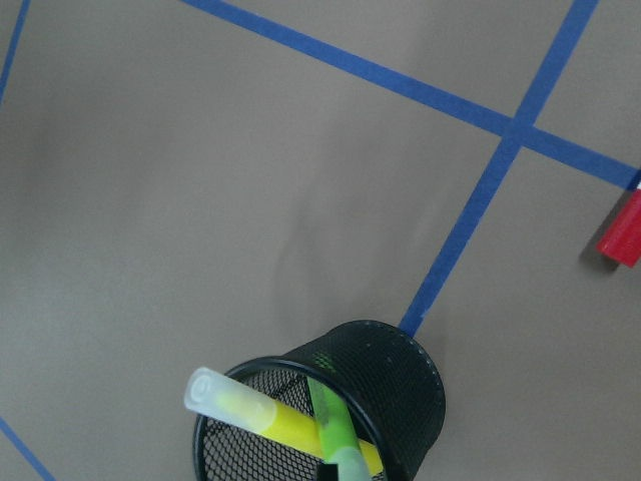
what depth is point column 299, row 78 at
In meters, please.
Roughly 0.274 m from the viewpoint.
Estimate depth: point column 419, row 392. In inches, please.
About 8.7 in from the camera.
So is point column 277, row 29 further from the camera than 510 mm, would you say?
Nope.
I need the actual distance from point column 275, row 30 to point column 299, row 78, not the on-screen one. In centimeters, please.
Close to 3.5 cm.
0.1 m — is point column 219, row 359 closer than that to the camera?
Nope.
